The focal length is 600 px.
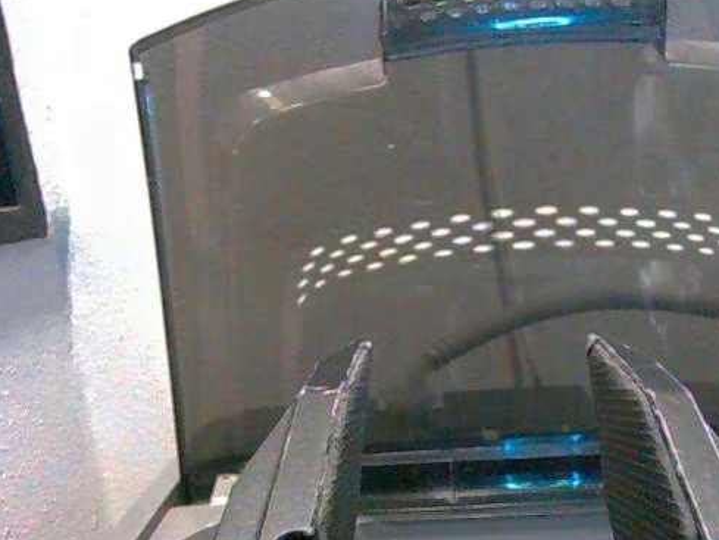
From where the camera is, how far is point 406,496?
33.3 centimetres

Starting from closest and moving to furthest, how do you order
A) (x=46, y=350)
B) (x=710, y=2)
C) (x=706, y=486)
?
(x=706, y=486) → (x=710, y=2) → (x=46, y=350)

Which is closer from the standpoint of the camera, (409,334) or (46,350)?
(409,334)

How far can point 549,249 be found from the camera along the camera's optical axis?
326 millimetres

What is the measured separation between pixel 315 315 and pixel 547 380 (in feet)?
0.461

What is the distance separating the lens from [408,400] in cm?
34.9

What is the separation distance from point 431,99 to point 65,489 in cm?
40.8

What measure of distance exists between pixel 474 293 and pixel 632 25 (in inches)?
6.32

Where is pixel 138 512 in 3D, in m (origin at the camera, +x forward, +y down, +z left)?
(0.308, 0.124, 0.112)

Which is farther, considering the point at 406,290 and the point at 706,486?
the point at 406,290

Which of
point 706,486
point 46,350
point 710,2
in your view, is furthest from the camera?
point 46,350

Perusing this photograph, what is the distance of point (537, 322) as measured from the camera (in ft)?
1.100

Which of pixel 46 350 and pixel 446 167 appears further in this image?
pixel 46 350

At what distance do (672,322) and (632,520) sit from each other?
11.22 inches

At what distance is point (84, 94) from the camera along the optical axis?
480 mm

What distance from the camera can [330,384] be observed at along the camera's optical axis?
88mm

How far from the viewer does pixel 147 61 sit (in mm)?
314

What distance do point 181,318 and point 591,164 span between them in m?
0.239

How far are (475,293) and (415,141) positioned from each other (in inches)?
3.56

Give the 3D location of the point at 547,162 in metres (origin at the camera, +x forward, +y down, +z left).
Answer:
(0.315, -0.058, -0.101)

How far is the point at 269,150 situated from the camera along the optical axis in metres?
0.324

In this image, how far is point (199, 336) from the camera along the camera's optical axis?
1.113 ft

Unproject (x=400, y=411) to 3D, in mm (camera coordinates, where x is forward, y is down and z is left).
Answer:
(350, 84, -25)
